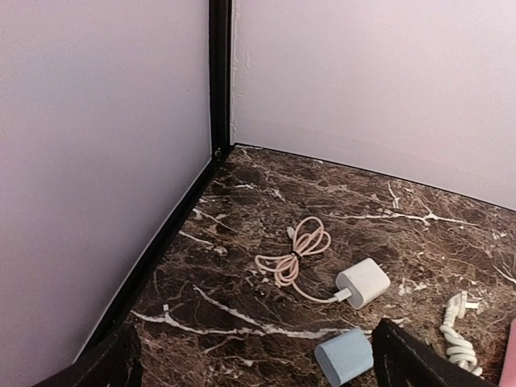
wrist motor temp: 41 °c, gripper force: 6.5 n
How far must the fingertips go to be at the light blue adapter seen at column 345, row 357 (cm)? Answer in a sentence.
I'd put it at 15.4 cm.
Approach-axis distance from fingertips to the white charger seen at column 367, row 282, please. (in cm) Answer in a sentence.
That'd be 13.6 cm.
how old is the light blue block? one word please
unknown
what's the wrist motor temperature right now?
41 °c
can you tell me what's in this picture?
a brown marble-look surface with a pale blue block, a white block with a bundled pinkish cable, and a coiled white cord, with plain light walls behind and to the left.
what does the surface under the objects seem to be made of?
it looks like dark brown marble with white veins, or something printed to look like it.
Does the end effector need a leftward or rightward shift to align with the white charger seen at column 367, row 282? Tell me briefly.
Easy: right.
